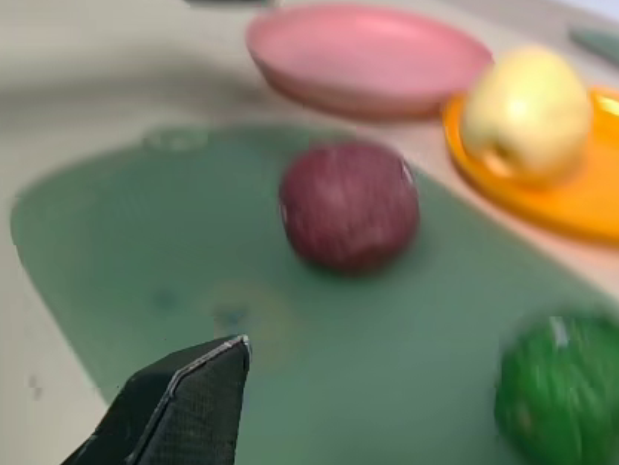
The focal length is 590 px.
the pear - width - 71mm
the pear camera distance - 317mm
